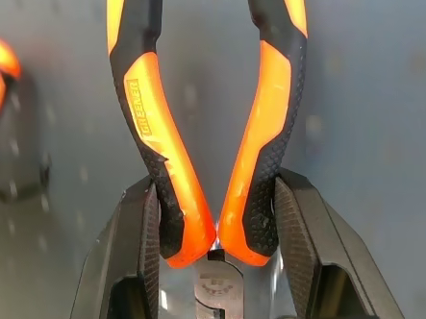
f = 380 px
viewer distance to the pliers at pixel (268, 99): 9.9 centimeters
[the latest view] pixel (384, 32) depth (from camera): 13.3 centimeters
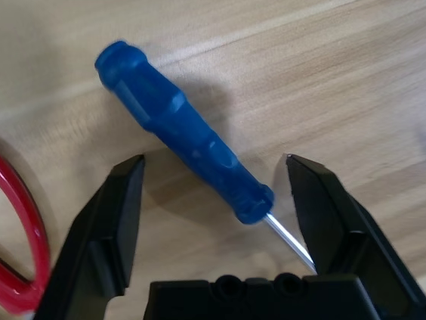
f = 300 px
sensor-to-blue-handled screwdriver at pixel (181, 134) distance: 10.3 centimeters
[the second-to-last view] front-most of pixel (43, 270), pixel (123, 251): Pixel (123, 251)
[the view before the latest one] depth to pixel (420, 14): 12.8 centimeters
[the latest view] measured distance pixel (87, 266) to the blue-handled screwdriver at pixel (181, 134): 5.0 centimeters
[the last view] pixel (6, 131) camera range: 11.2 centimeters
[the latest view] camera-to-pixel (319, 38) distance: 12.1 centimeters
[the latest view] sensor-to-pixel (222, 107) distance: 12.3 centimeters
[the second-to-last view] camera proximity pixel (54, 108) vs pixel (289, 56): Pixel (289, 56)
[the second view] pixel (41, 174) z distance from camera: 11.7 centimeters
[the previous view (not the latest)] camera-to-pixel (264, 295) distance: 17.0 centimeters
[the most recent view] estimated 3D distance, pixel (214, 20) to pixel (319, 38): 4.3 centimeters
